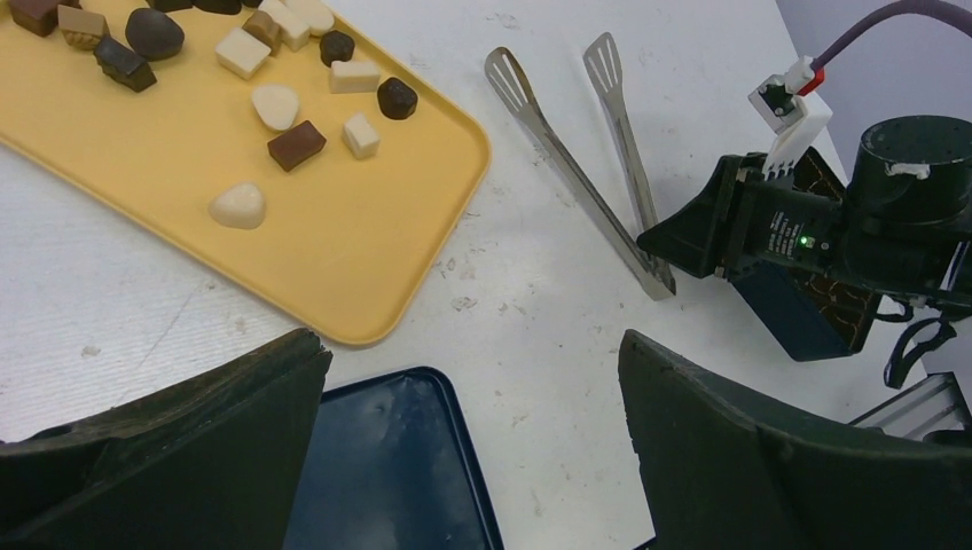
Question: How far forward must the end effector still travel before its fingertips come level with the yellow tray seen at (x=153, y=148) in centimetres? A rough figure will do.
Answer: 19 centimeters.

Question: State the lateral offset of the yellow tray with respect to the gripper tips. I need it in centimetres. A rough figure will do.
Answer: 21 centimeters left.

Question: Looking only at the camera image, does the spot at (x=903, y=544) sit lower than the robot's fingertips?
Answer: Yes.

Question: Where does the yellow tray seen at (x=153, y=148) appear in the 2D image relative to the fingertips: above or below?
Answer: Above.

